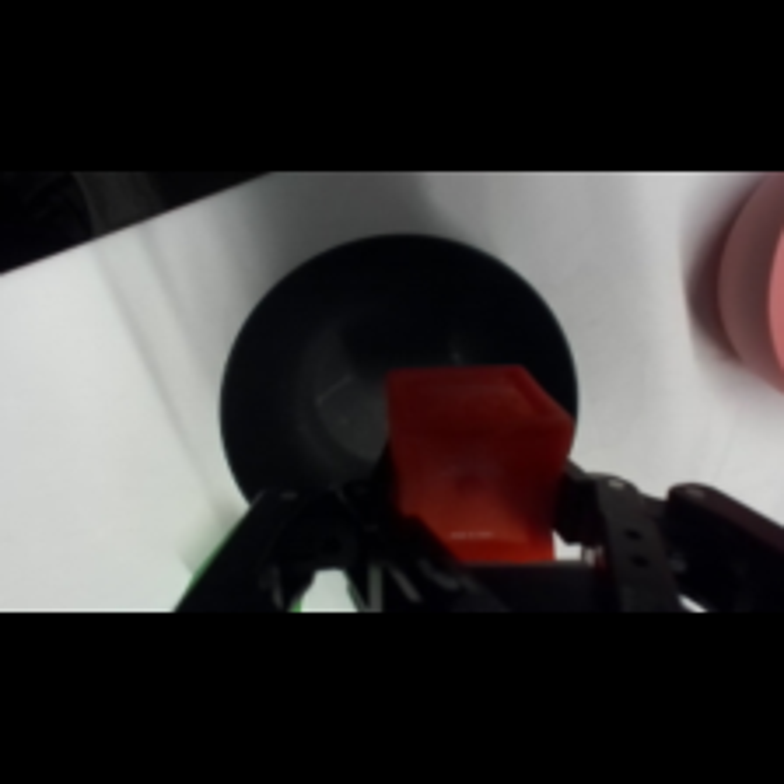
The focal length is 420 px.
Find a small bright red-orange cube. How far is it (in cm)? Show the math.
Position in the image: (474, 460)
Opposite edges: (393, 465), (565, 465)
Size in pixels = 565 - 393 = 172 px
Actual size ≈ 5.2 cm
Distance from the camera = focal length × actual size / size in pixels = 420 × 5.2 / 172 = 12.7 cm
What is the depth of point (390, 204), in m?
0.241
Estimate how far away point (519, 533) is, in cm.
13.5
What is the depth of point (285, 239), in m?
0.241
